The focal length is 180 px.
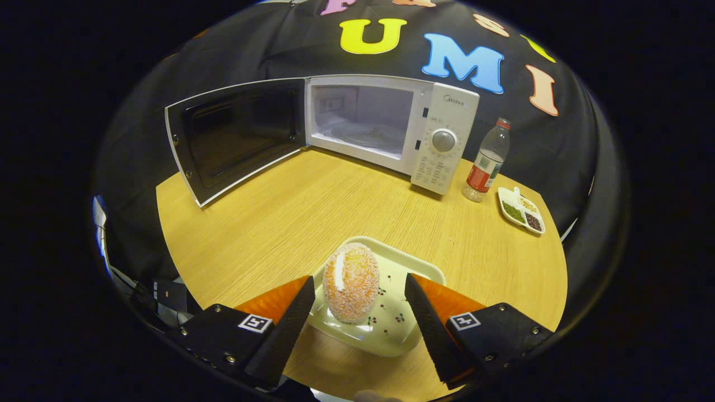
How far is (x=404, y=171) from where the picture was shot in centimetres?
39.3

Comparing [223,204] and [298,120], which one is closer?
[223,204]

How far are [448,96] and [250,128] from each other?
395mm

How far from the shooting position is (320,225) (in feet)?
0.926

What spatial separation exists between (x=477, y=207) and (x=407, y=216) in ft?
0.641

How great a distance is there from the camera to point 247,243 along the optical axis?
0.236 meters

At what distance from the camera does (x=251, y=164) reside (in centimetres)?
34.7

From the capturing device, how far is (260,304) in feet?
0.291

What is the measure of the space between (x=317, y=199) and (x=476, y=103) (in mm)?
351

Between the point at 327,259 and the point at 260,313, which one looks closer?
the point at 260,313

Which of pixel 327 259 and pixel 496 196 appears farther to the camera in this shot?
pixel 496 196

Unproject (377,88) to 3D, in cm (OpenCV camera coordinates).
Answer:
(3.8, -27.2, 29.5)

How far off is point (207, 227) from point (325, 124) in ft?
1.298

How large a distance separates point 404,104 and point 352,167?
0.210 metres

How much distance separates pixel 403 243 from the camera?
269mm

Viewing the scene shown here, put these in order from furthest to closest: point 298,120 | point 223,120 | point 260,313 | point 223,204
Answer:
point 298,120 > point 223,204 > point 223,120 > point 260,313

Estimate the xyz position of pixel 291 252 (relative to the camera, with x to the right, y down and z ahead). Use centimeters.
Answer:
(-9.6, 7.7, 23.8)

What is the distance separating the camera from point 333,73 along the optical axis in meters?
0.631

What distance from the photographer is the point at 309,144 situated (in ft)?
1.537

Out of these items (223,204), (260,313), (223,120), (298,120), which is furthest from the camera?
(298,120)

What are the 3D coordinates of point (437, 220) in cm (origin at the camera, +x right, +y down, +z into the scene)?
(14.9, 3.4, 31.4)

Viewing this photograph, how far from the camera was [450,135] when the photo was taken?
271mm

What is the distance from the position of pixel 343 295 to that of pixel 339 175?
310 millimetres
